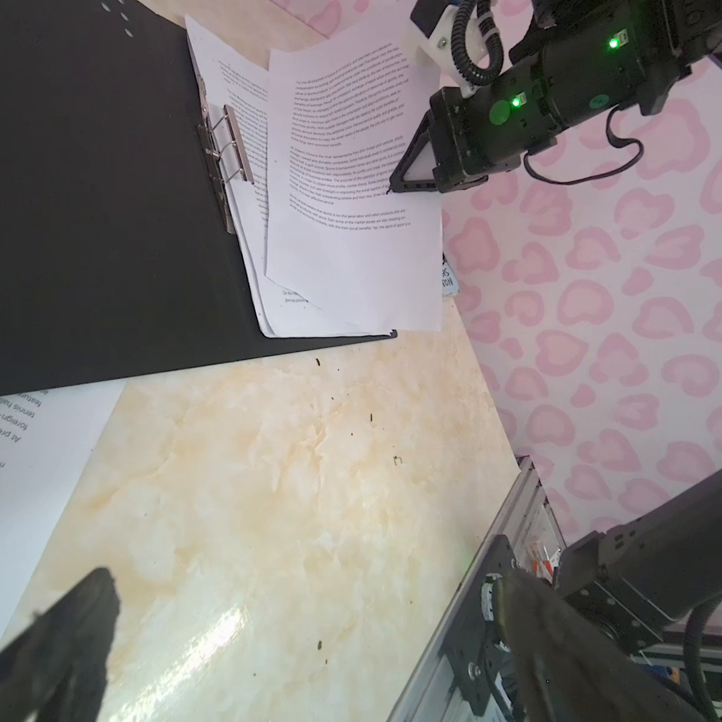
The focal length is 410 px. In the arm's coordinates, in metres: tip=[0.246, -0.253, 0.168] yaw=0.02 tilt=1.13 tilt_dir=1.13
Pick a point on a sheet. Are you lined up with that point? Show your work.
Sheet: at (354, 242)
Spot straight below the gripper: (73, 592)
Offset right in the image ≈ 0.194 m
Offset up in the image ≈ 0.303 m
Image right, in the arm's axes = (cos(yaw), sin(yaw)) = (cos(0.02), sin(0.02)) = (1.000, 0.020)
Image up, in the arm's axes = (-sin(yaw), cos(yaw)) = (-0.020, 1.000)
Move = offset right × image right + offset up × image up = 0.194 × (1.000, 0.020) + 0.303 × (-0.020, 1.000) = (0.188, 0.307) m
New position = tip + move = (0.246, -0.253) + (0.188, 0.307) = (0.434, 0.054) m
Distance to move = √(0.188² + 0.307²) = 0.360 m
Lined up (within 0.02 m)? 0.360 ≥ 0.02, so no
